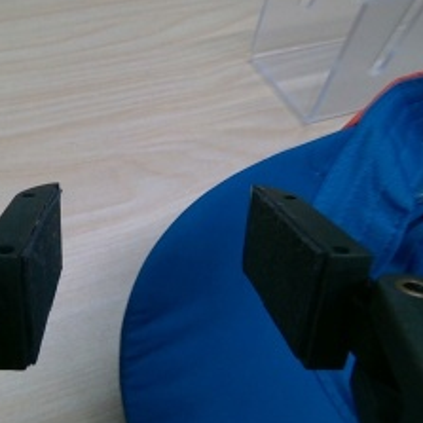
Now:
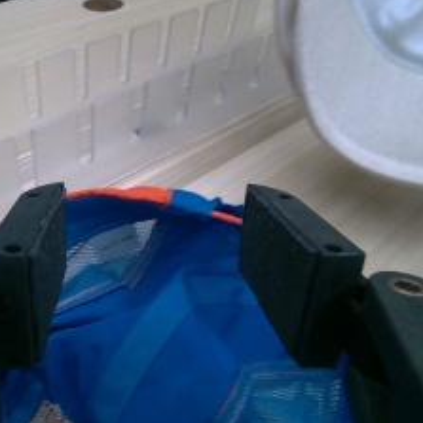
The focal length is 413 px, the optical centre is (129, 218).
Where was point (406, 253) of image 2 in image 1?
out of view
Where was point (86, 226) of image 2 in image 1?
out of view
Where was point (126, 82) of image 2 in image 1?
out of view
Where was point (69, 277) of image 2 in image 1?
[418, 171]
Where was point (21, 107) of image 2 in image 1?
out of view
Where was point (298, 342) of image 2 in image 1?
on the gripper
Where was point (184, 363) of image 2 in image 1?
out of view
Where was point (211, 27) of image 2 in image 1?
out of view
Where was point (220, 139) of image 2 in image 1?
out of view
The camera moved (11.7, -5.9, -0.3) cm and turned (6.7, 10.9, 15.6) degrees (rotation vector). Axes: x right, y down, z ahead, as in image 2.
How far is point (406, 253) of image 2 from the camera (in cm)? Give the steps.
Same point in image 1: out of view, so can't triangulate
Depth ≈ 24.7 cm
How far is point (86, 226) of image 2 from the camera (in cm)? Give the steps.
Same point in image 1: out of view, so can't triangulate
Depth ≈ 21.0 cm
